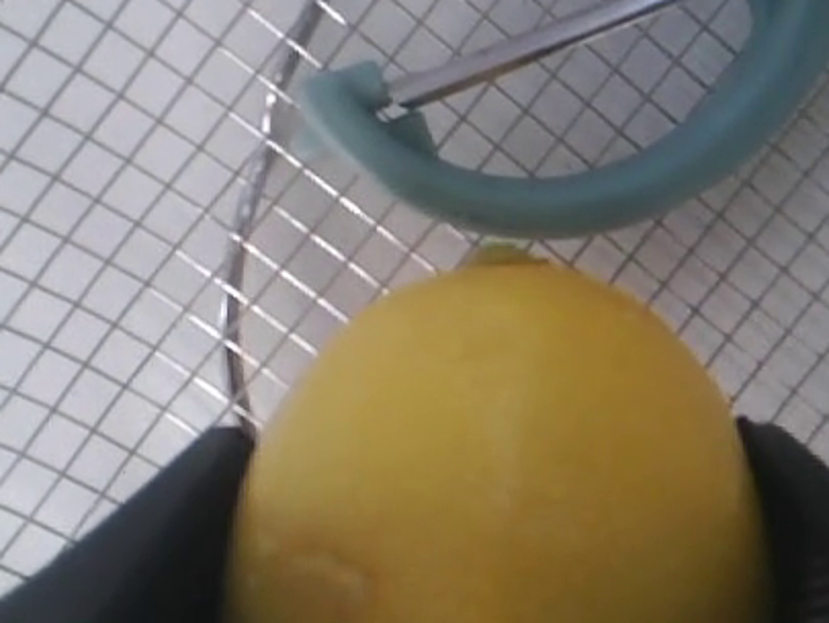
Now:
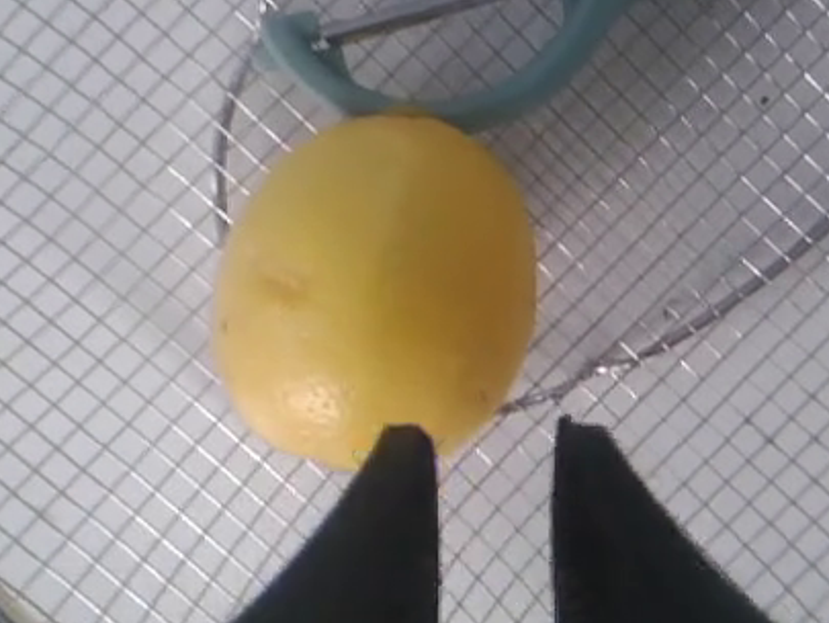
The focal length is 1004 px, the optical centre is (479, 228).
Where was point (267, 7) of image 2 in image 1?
[298, 60]
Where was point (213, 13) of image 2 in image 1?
[225, 82]
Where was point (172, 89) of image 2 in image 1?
[174, 196]
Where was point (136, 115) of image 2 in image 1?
[124, 241]
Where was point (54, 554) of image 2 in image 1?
out of view
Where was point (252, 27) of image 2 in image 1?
[283, 95]
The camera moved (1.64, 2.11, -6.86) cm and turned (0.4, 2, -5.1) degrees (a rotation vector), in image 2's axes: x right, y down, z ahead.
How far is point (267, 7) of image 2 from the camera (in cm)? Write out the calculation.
Same point in image 1: (298, 60)
Lens distortion: small
With the camera's turn undone = (298, 60) rotated by (-0.4, -2, 5.1) degrees = (277, 49)
Parallax in y = 49 - 7 = 42 px
Pixels from centre = 49 - 228 = -179 px
Depth = (focal length · move down - pixels from centre · move ahead) / parallax = (1004 · 2.11 - (-179) · (-6.86)) / 42 = (2118.44 - 1227.94) / 42 = 890.5 / 42 = 21.2 cm
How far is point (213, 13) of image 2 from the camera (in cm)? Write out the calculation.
Same point in image 1: (225, 82)
Lens distortion: small
With the camera's turn undone = (225, 82) rotated by (-0.4, -2, 5.1) degrees = (202, 64)
Parallax in y = 64 - 13 = 51 px
Pixels from centre = 64 - 228 = -164 px
Depth = (focal length · move down - pixels from centre · move ahead) / parallax = (1004 · 2.11 - (-164) · (-6.86)) / 51 = (2118.44 - 1125.04) / 51 = 993.4 / 51 = 19.5 cm
